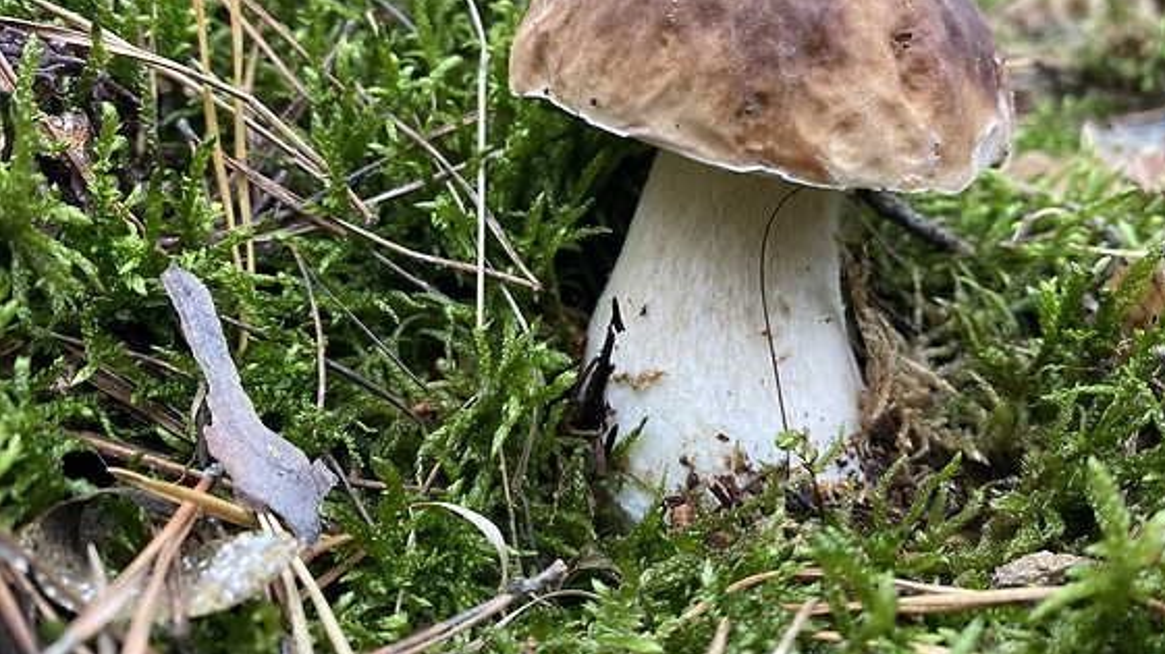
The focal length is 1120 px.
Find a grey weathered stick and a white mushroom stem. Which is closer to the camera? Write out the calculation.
Grey weathered stick: pixel (244, 426), depth ≈ 17.3 cm
White mushroom stem: pixel (727, 327), depth ≈ 21.6 cm
Depths: 17.3 < 21.6
Closer to the camera: grey weathered stick
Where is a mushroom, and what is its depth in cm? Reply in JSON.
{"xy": [754, 154], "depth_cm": 17.9}
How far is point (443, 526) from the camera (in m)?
0.181
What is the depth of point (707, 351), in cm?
21.4
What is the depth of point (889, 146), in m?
0.182
